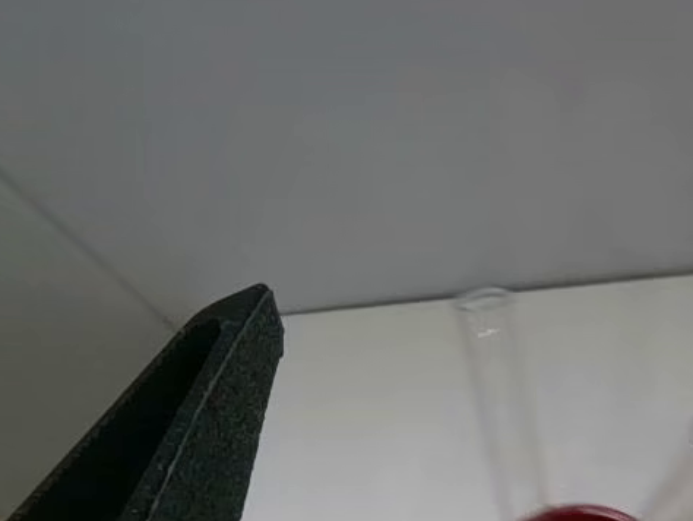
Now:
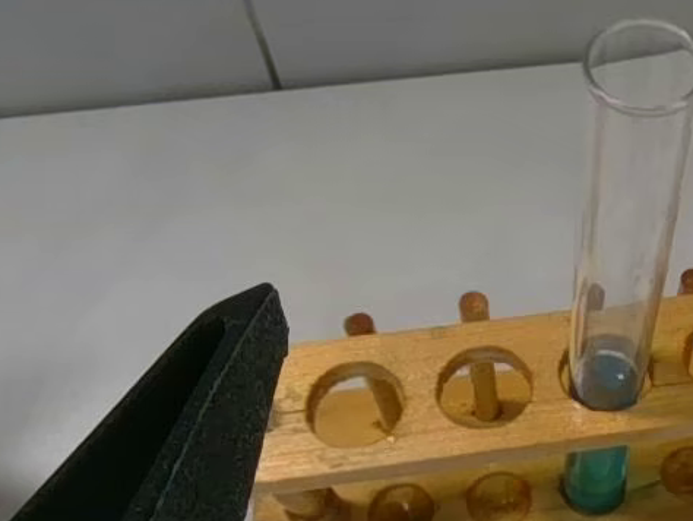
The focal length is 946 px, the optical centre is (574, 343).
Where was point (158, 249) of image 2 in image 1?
out of view
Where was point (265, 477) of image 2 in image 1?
out of view
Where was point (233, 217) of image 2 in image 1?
out of view
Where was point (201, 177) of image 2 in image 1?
out of view
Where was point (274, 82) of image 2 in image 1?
out of view
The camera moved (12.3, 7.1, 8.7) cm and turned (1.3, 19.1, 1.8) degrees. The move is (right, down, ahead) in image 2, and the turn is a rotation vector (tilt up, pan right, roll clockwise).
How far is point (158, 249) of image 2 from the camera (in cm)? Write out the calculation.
In image 1: out of view, so can't triangulate
Estimated depth ≈ 35.6 cm
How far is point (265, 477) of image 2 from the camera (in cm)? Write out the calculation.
In image 1: out of view, so can't triangulate
Estimated depth ≈ 21.1 cm
